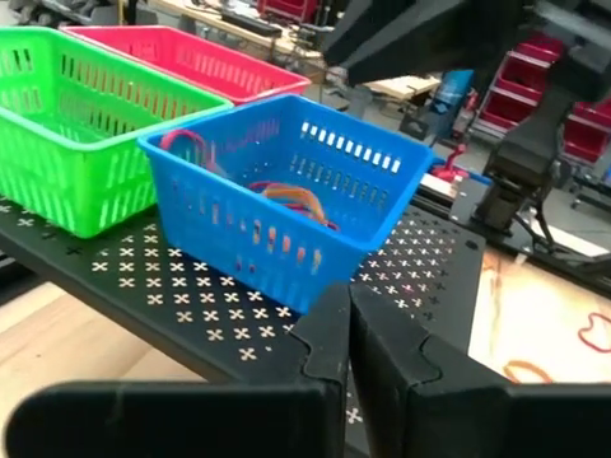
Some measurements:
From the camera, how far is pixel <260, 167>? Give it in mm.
Looks like 280 mm.
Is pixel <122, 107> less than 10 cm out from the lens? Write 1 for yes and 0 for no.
0
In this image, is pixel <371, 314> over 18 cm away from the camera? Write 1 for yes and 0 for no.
0
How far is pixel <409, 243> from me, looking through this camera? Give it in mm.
I'd say 278 mm.
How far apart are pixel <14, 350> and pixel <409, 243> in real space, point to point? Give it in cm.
Around 28.6 cm.
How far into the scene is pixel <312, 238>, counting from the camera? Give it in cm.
Roughly 16.2 cm from the viewpoint.
